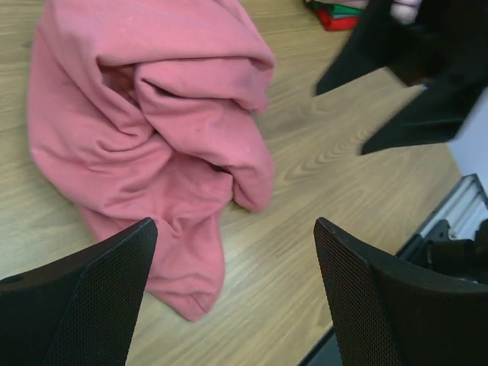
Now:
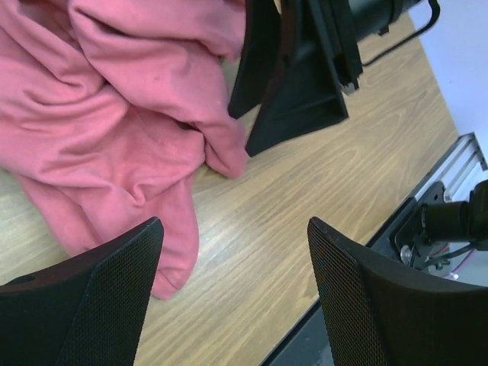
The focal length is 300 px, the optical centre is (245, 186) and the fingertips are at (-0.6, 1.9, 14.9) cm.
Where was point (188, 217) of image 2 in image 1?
[217, 247]
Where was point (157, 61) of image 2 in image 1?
[198, 116]
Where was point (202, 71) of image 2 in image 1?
[234, 123]
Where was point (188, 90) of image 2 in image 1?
[223, 139]
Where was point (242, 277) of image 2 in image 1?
[260, 305]
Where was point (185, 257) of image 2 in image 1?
[214, 283]
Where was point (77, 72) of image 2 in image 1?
[134, 124]
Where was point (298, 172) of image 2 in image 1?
[311, 209]
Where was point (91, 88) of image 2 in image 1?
[143, 137]
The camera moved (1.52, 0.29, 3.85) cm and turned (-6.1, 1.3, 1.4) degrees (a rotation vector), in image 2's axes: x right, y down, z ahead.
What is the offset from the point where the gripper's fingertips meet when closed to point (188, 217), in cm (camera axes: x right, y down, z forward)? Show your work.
Same point in image 1: (217, 247)
Lens distortion: small
With the camera's turn undone = (217, 247) rotated by (6.1, -1.3, -1.4) degrees = (212, 215)
Parallax in x = 212 - 188 = 24 px
Pixels from centre = 212 - 245 = -33 px
Depth = (focal length × move right - pixels from centre × move ahead) / parallax = (300 × 1.52 - (-33) × 3.85) / 24 = (456 - (-127.05)) / 24 = 583.05 / 24 = 24.3 cm
Right of the camera = (x - centre x) × depth / focal length = (188 - 245) × 24.3 / 300 = -4.6 cm
Down from the camera = (y - centre y) × depth / focal length = (217 - 186) × 24.3 / 300 = 2.5 cm
Offset = (right, down, depth) - fingertips = (-4.6, 2.5, 24.3) - (-0.6, 1.9, 14.9) = (-4.0, 0.6, 9.4) cm
Between the fingers? no
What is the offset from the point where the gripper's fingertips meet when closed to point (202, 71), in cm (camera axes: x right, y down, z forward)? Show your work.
Same point in image 1: (234, 123)
Lens distortion: small
With the camera's turn undone = (234, 123) rotated by (6.1, -1.3, -1.4) degrees = (225, 89)
Parallax in x = 225 - 202 = 23 px
Pixels from centre = 225 - 245 = -20 px
Depth = (focal length × move right - pixels from centre × move ahead) / parallax = (300 × 1.52 - (-20) × 3.85) / 23 = (456 - (-77)) / 23 = 533 / 23 = 23.2 cm
Right of the camera = (x - centre x) × depth / focal length = (202 - 245) × 23.2 / 300 = -3.3 cm
Down from the camera = (y - centre y) × depth / focal length = (71 - 186) × 23.2 / 300 = -8.9 cm
Offset = (right, down, depth) - fingertips = (-3.3, -8.9, 23.2) - (-0.6, 1.9, 14.9) = (-2.7, -10.8, 8.3) cm
Between the fingers? no
